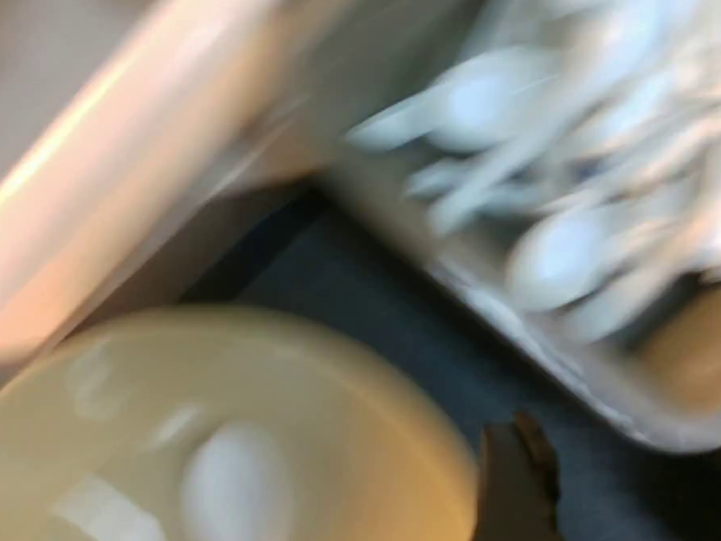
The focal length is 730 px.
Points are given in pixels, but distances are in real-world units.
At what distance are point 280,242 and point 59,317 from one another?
0.372ft

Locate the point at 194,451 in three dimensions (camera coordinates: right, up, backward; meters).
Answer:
(-0.079, -0.086, -0.349)

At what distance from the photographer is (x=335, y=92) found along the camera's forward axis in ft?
1.135

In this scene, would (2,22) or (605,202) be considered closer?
(605,202)

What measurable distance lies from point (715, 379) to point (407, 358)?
13.9cm

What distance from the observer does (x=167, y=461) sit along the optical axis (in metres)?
0.346

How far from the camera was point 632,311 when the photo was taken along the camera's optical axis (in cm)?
32.8

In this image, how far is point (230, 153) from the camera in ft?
1.235

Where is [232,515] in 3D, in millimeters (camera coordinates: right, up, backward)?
(-60, -115, -342)

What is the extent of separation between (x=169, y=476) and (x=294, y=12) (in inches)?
8.53

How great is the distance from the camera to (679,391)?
0.947ft

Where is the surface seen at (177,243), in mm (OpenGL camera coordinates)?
(-89, 13, -359)

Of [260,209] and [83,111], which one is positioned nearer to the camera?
[83,111]

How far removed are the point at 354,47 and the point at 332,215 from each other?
0.084m

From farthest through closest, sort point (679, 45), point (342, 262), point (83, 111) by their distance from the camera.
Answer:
point (342, 262)
point (679, 45)
point (83, 111)

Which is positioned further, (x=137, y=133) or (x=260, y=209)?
(x=260, y=209)

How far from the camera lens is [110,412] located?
32.6cm

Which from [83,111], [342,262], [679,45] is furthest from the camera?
[342,262]

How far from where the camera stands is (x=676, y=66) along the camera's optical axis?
0.304m

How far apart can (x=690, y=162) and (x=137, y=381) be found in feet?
0.838

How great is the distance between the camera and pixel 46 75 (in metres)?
0.407

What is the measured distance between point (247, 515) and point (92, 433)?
79mm

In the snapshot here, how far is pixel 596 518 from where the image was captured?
0.342 meters
